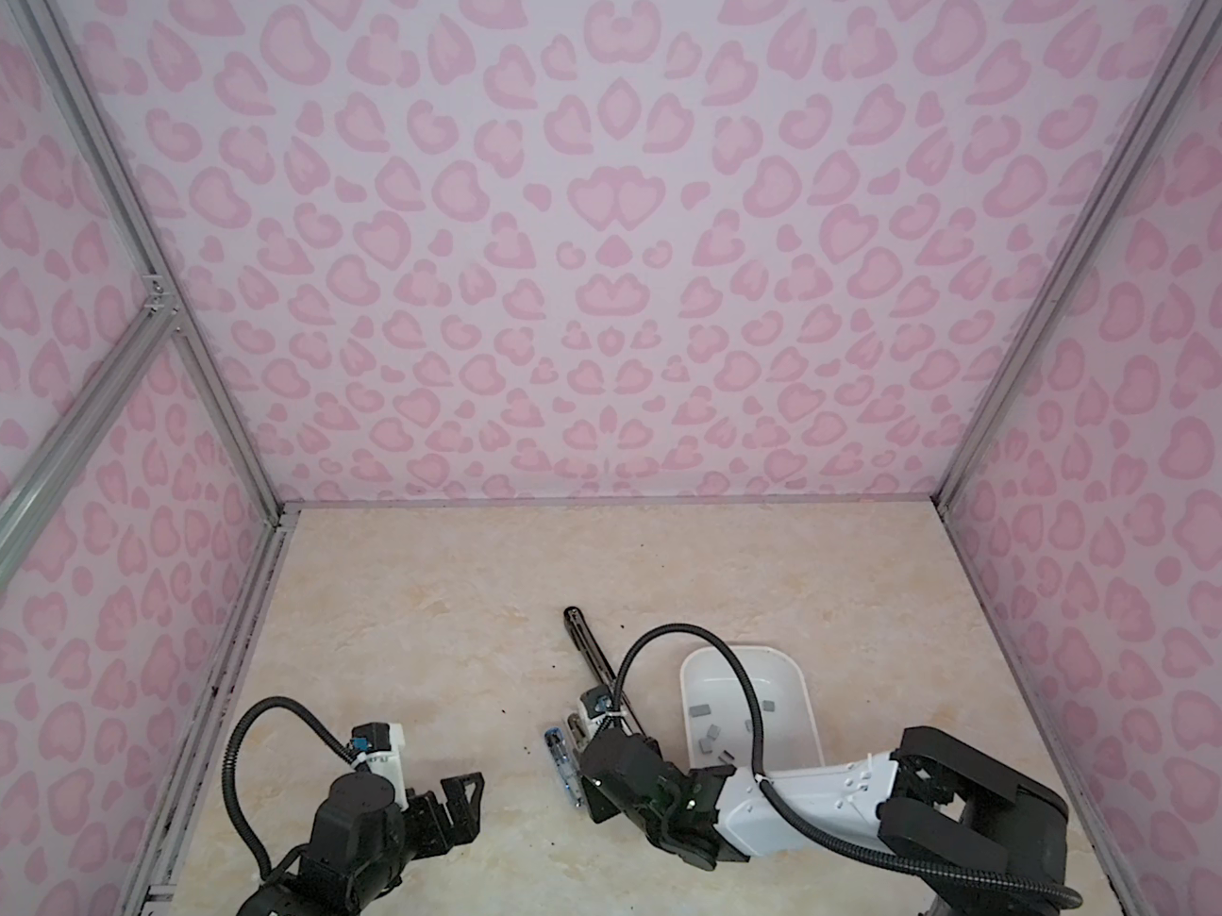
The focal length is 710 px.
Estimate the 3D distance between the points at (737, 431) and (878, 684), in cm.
45.1
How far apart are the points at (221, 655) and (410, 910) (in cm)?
52.6
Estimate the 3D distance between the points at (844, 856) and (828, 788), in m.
0.07
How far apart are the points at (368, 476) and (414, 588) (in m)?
0.24
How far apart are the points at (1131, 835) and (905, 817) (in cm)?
65.6
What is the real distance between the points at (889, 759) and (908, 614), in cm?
63.1
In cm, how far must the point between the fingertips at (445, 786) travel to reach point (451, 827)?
9.4
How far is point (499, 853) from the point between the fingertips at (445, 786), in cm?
12.0
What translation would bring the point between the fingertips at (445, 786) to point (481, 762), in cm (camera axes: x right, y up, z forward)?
2.6, -0.7, 12.1
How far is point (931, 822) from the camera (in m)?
0.47
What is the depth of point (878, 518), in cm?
120.5
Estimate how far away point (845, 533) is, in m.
1.20
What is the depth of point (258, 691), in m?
1.01
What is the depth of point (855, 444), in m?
1.18
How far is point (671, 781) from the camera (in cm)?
69.1
